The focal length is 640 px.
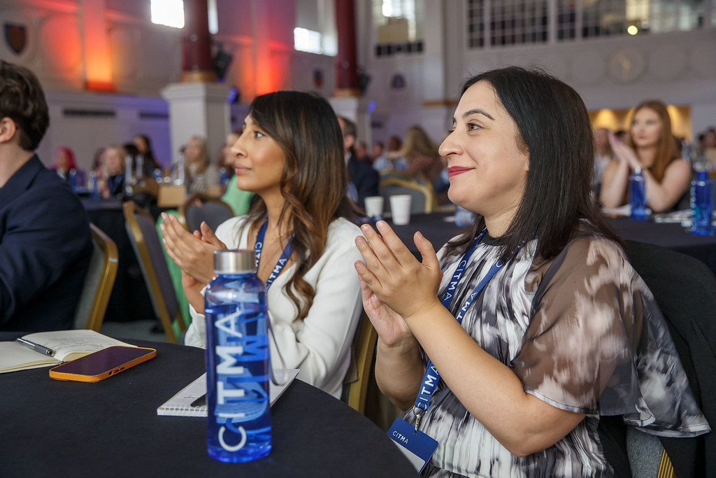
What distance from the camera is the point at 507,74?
1.13 m

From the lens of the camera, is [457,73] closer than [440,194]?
No

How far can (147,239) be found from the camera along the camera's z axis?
2.31 meters

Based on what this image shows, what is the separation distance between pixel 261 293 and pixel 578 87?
15191 mm

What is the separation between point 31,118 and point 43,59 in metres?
8.93

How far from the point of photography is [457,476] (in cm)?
106

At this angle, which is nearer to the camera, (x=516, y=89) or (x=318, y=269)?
(x=516, y=89)

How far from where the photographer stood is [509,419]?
0.93 metres

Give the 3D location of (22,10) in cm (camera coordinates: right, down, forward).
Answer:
(-491, -335, 930)

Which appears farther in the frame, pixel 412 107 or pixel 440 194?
pixel 412 107

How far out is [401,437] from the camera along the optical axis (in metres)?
1.11

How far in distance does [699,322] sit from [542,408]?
32 cm

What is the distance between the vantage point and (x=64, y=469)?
0.70 metres

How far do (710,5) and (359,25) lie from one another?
785 centimetres

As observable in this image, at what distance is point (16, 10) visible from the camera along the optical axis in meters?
9.21

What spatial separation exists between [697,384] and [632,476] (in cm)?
19

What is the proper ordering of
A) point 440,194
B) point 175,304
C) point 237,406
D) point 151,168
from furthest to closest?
point 151,168
point 440,194
point 175,304
point 237,406

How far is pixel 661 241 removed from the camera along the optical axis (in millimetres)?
2174

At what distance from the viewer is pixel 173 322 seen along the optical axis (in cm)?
245

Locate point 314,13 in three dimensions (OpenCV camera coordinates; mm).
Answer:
(-1043, -5374, 15180)

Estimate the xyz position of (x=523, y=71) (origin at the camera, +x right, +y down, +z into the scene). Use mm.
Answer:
(291, -294, 1120)

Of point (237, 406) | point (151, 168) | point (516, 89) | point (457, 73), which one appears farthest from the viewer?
point (457, 73)

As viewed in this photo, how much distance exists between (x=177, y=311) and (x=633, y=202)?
6.86 ft
